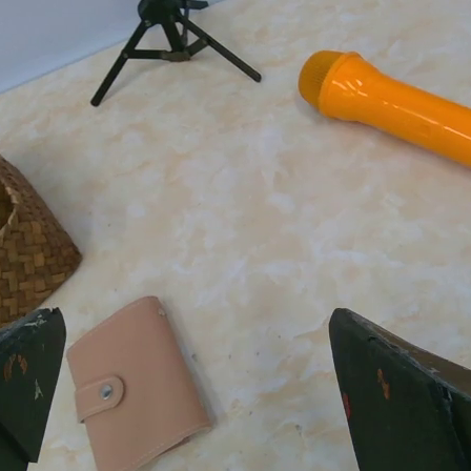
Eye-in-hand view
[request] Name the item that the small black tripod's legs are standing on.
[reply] the marbled surface
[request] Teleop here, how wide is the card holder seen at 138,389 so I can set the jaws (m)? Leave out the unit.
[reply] 0.083
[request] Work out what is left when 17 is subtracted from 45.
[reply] 28
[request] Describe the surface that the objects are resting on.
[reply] The objects are on a beige surface with a marbled pattern.
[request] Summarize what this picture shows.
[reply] A pinkish-tan wallet with a snap strap, an orange microphone, a woven brown basket and a small black tripod sit on a marbled surface, with dark gripper fingers at the lower edges.
